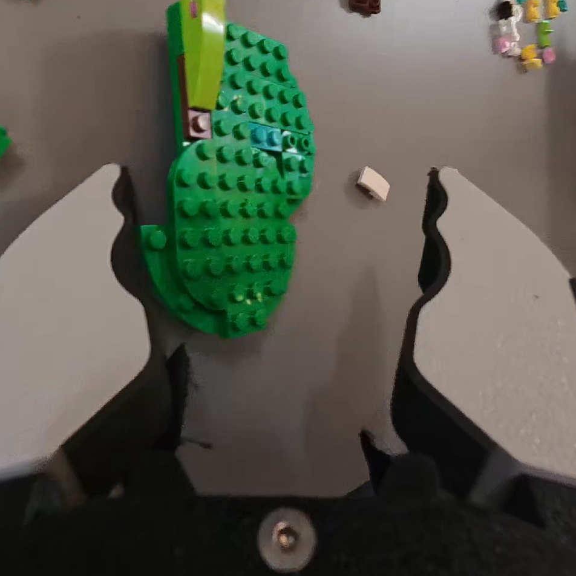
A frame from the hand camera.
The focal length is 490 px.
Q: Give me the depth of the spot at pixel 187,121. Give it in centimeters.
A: Maybe 12.7 cm.
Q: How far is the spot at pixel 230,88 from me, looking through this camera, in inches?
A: Estimated at 5.5 in.
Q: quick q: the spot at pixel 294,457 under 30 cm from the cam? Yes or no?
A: Yes
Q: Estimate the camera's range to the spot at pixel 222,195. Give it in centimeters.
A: Around 13.9 cm.
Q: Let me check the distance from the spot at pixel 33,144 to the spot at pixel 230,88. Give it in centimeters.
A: roughly 5.7 cm
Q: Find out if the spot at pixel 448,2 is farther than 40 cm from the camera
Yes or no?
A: No
